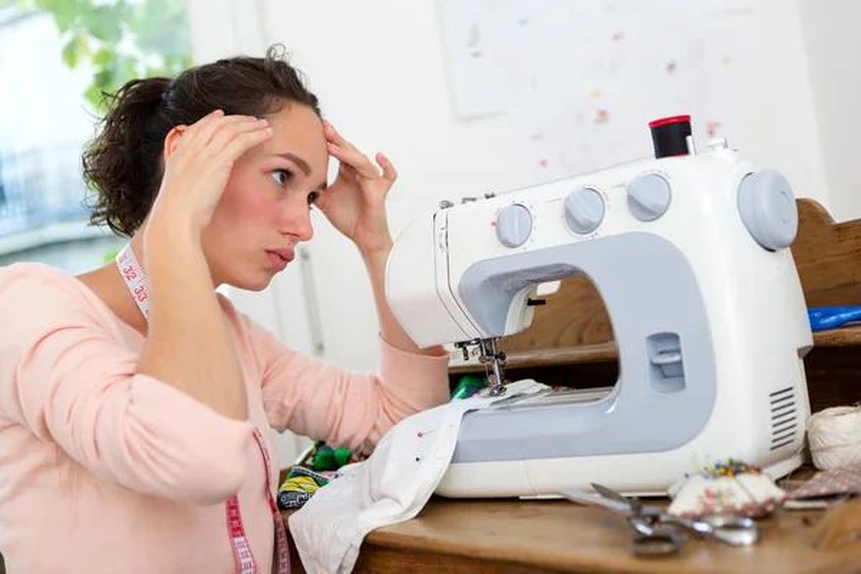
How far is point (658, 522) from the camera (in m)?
0.86
